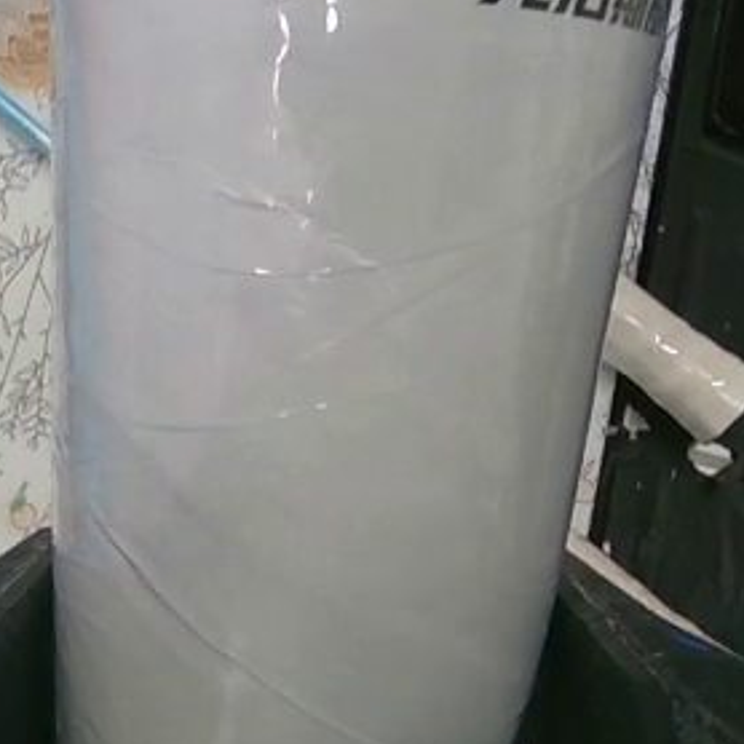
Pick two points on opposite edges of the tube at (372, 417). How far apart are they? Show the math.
True span ≈ 5.3 cm
Opposite edges: (60, 417), (587, 417)
Apparent span = 587 − 60 = 527 px
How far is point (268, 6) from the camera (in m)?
0.083
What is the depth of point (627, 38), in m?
0.091
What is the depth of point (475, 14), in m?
0.083
